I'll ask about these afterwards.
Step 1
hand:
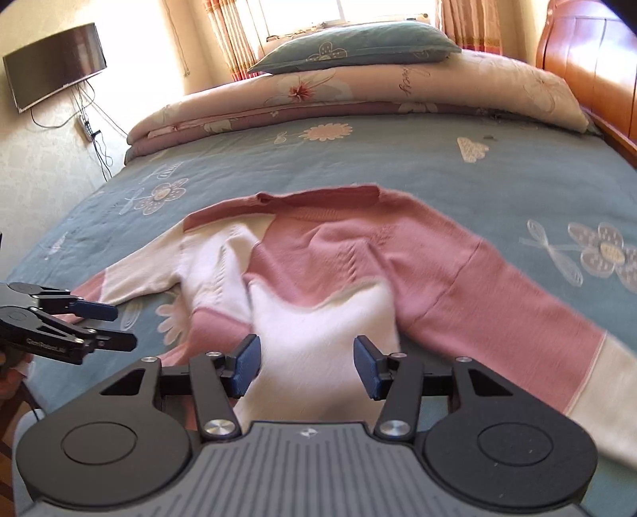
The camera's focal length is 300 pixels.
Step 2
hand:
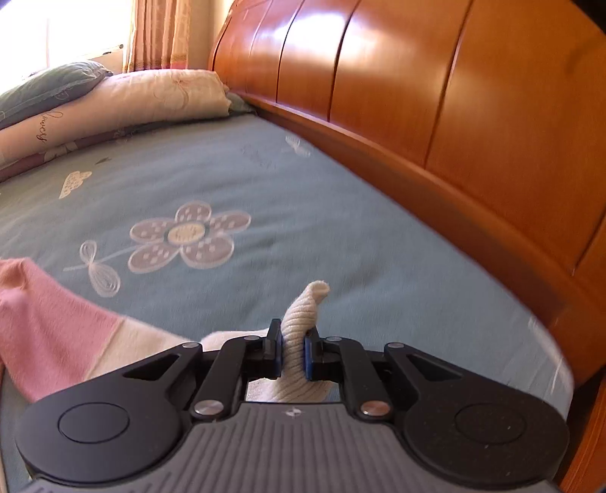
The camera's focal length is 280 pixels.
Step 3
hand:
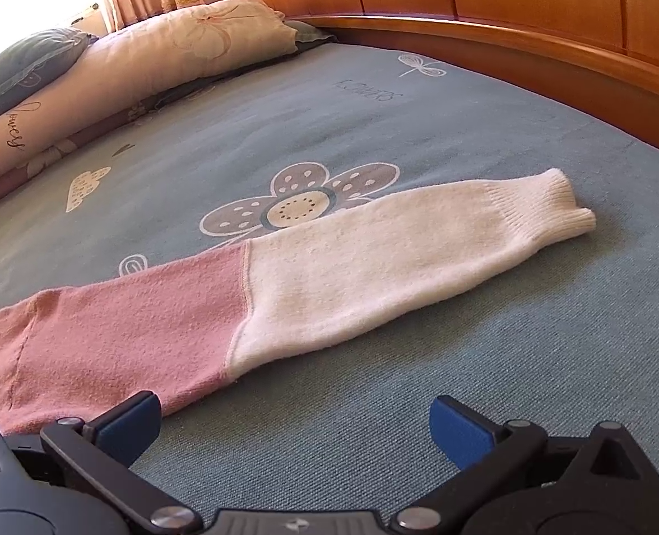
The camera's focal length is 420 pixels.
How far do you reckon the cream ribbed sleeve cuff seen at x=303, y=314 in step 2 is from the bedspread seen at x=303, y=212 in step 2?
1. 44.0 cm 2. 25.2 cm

2.

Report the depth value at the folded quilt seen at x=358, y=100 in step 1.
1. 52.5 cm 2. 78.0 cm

2.

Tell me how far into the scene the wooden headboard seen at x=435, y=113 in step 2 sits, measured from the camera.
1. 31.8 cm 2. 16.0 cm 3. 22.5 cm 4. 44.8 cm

1.

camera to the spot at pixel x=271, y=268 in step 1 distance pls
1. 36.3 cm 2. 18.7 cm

1.

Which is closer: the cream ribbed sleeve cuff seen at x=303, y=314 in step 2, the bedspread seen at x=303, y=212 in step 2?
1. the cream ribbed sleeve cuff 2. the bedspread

1.

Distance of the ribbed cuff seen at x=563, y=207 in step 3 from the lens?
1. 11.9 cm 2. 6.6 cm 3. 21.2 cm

3.

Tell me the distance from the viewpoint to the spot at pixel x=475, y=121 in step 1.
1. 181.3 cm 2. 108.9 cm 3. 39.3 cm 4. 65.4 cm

4.

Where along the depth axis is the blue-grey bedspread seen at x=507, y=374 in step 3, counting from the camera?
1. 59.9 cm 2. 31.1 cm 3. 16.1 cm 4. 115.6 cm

3.

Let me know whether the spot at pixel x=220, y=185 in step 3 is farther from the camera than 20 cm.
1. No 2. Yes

2.

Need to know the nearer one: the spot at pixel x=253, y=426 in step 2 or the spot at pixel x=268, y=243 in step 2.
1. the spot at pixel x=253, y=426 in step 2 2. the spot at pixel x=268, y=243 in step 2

1.

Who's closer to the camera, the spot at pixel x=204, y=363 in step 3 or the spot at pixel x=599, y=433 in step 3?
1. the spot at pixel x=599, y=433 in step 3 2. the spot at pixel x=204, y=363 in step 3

1.

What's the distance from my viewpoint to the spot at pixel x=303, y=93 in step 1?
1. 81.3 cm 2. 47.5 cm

1.

